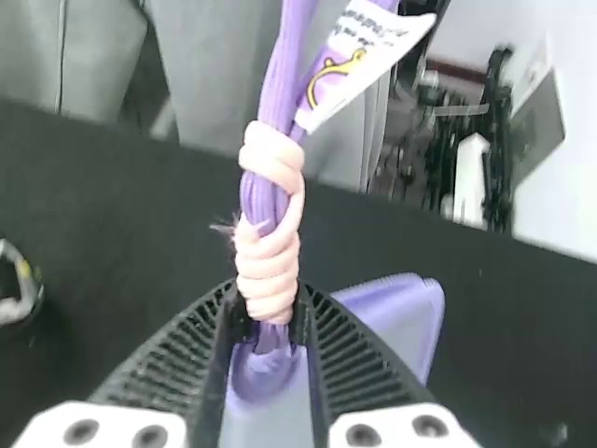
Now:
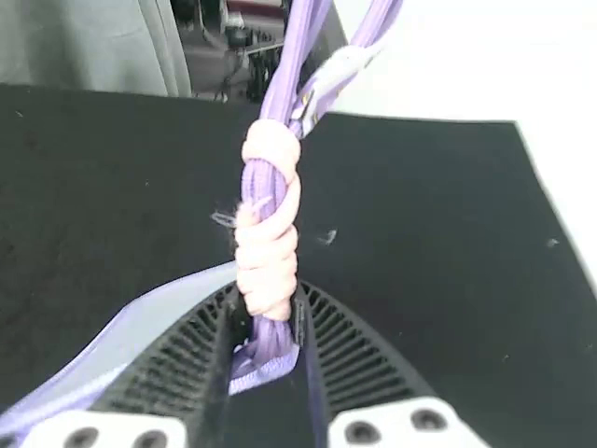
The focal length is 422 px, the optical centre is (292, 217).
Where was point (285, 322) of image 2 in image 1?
moved
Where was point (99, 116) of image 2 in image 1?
[314, 220]
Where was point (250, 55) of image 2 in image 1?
[438, 117]
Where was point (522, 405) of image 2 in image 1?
out of view
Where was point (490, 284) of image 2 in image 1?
out of view
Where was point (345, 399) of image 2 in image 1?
on the gripper
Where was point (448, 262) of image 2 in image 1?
out of view
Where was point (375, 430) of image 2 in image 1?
on the gripper
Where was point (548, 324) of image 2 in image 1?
out of view
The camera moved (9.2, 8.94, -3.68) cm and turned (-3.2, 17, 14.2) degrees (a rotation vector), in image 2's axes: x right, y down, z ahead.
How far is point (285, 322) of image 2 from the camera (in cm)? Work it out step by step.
In image 1: it moved, so can't triangulate
Depth by eye ≈ 12.6 cm
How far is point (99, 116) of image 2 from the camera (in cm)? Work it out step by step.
In image 1: (314, 220)
Lens distortion: small
With the camera's turn undone = (314, 220) rotated by (3.2, -17, -14.2) degrees = (185, 206)
Disparity in y = 206 - 116 = 90 px
Pixels from centre = 206 - 217 = -11 px
Depth = (focal length × move down - pixels from centre × move ahead) / disparity = (422 × 8.94 - (-11) × (-3.68)) / 90 = (3772.68 - 40.48) / 90 = 3732.2 / 90 = 41.5 cm
